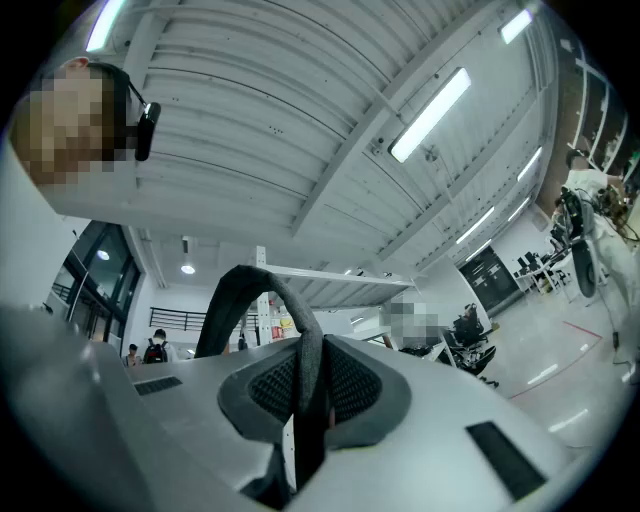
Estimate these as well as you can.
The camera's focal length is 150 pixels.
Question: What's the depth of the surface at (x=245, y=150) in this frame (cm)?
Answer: 108.1

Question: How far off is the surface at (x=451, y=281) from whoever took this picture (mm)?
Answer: 4009

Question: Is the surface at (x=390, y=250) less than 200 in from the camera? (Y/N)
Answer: Y

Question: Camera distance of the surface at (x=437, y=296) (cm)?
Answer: 421.5

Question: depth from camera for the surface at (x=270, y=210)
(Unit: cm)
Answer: 163.6

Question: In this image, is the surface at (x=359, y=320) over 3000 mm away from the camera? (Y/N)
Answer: Y

